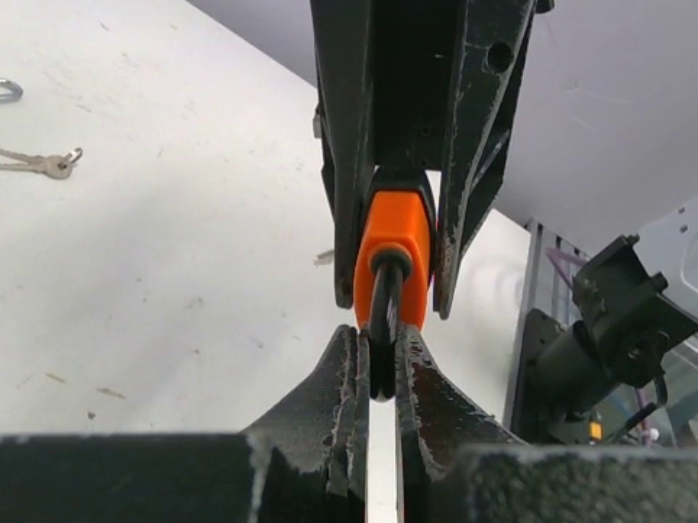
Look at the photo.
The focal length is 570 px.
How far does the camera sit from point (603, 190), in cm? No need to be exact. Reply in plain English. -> Point (603, 190) sits 69 cm from the camera.
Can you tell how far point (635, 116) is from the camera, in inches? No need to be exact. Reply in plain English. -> The camera is separated from point (635, 116) by 25 in.
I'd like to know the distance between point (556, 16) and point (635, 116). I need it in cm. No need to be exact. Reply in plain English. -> Between point (556, 16) and point (635, 116), the distance is 15 cm.
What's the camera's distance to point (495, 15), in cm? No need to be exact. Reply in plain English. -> The range from the camera to point (495, 15) is 16 cm.
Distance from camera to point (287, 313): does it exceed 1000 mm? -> no
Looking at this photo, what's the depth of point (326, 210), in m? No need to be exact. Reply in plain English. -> Relative to the camera, point (326, 210) sits at a depth of 0.52 m.
